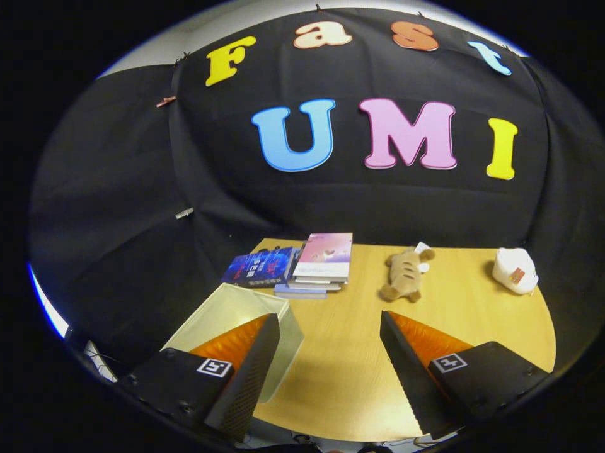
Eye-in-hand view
1. Are the camera and the dark blue book at column 259, row 267 less than 360 mm apart?
Nope
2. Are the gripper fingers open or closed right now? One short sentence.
The gripper fingers are open with a gap between them.
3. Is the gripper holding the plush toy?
No, it's lying on the table.
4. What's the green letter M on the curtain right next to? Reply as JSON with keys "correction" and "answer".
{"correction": "the letter M is pink, not green", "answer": "it sits between the U and the I"}
